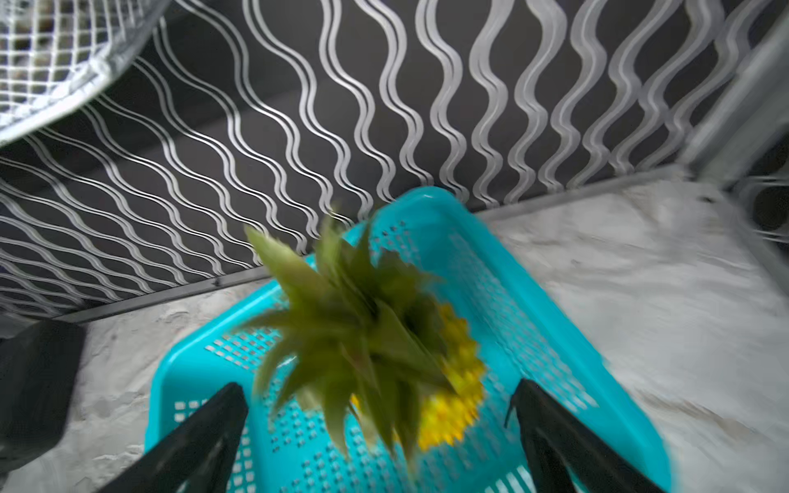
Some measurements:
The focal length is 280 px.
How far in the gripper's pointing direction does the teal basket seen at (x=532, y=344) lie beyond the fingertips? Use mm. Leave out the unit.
103
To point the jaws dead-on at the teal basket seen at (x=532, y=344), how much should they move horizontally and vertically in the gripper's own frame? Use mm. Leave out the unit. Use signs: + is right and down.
(119, 81)
